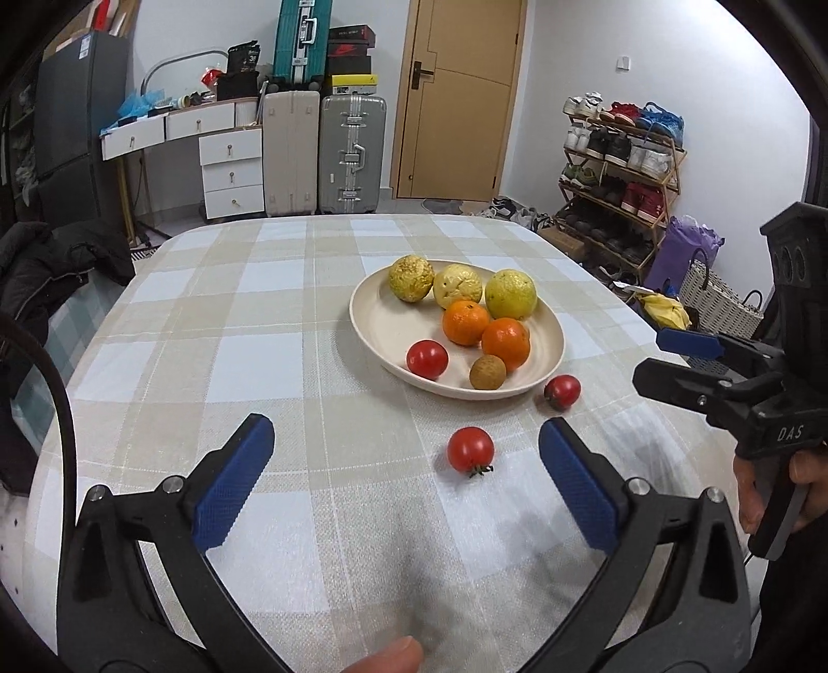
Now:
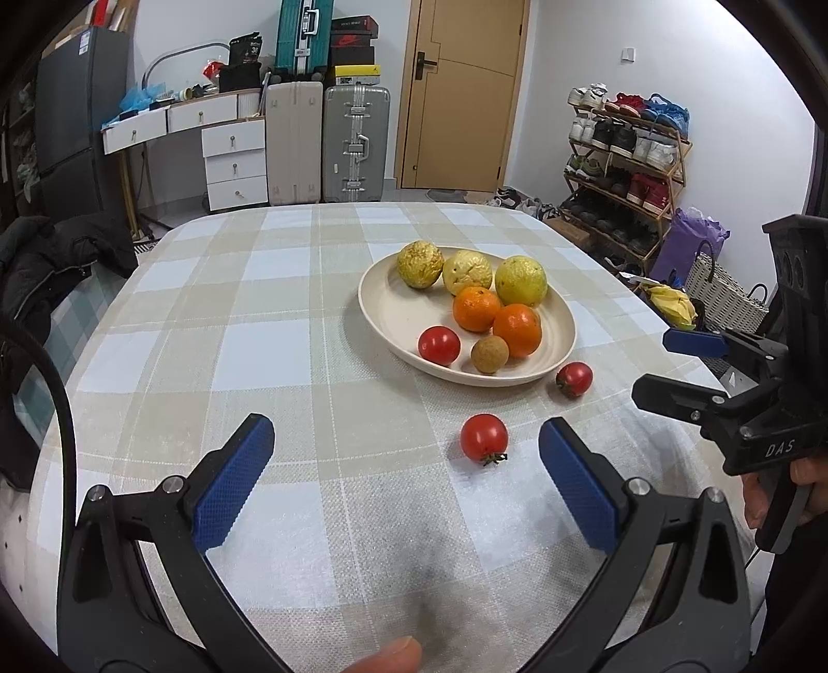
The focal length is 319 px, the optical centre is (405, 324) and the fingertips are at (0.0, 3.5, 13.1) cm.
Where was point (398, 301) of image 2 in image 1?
[389, 315]
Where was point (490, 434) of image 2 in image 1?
[476, 447]
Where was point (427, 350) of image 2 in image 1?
[416, 363]
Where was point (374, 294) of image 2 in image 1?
[365, 307]
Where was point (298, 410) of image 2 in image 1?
[290, 421]
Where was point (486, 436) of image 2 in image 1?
[472, 449]
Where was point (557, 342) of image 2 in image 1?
[546, 355]
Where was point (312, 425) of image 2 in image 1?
[304, 437]
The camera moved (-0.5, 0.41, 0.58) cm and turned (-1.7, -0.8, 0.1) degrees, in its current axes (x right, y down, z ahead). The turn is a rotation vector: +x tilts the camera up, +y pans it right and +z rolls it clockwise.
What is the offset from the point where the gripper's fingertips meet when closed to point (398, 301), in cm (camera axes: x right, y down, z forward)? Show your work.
Match in image 1: (389, 315)
Lens distortion: small
Without the rotation = (389, 315) rotated by (1.7, 0.8, -0.1) degrees = (393, 306)
Parallax in x = 393 − 398 = -5 px, too small to triangulate
Depth by eye ≈ 31.8 cm
Right of the camera = (x − centre x) × depth / focal length = (398 − 405) × 31.8 / 319 = -0.7 cm
Down from the camera = (y − centre y) × depth / focal length = (301 − 324) × 31.8 / 319 = -2.3 cm
From the fingertips = (right, down, depth) − fingertips = (-0.7, -2.3, 31.8) − (0.0, 3.5, 13.1) = (-0.7, -5.8, 18.7) cm
Between the fingers? no
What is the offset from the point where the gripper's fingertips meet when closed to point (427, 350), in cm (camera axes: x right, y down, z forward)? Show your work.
Match in image 1: (416, 363)
Lens distortion: small
Without the rotation = (416, 363) rotated by (1.7, 0.8, -0.1) degrees = (420, 353)
Parallax in x = 420 − 427 = -7 px, too small to triangulate
Depth by eye ≈ 22.7 cm
Right of the camera = (x − centre x) × depth / focal length = (427 − 405) × 22.7 / 319 = 1.6 cm
Down from the camera = (y − centre y) × depth / focal length = (350 − 324) × 22.7 / 319 = 1.9 cm
From the fingertips = (right, down, depth) − fingertips = (1.6, 1.9, 22.7) − (0.0, 3.5, 13.1) = (1.6, -1.6, 9.6) cm
Between the fingers? no
